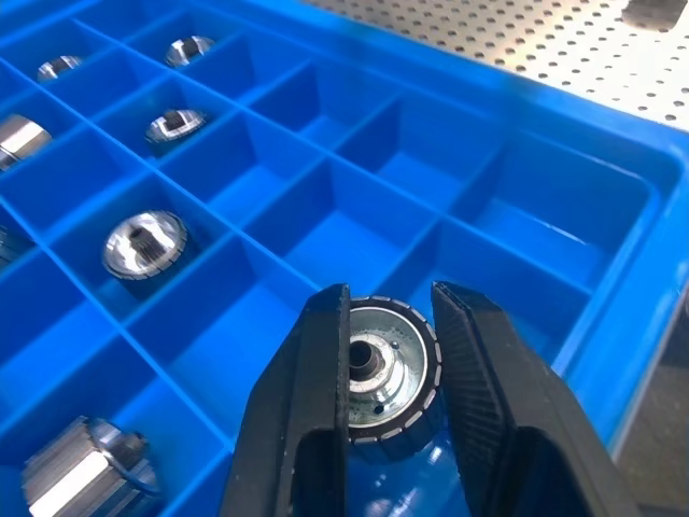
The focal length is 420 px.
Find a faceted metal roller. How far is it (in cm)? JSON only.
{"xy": [149, 247], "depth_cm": 17.2}
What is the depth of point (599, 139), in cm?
15.0
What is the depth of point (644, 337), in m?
0.109
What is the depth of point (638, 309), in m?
0.114
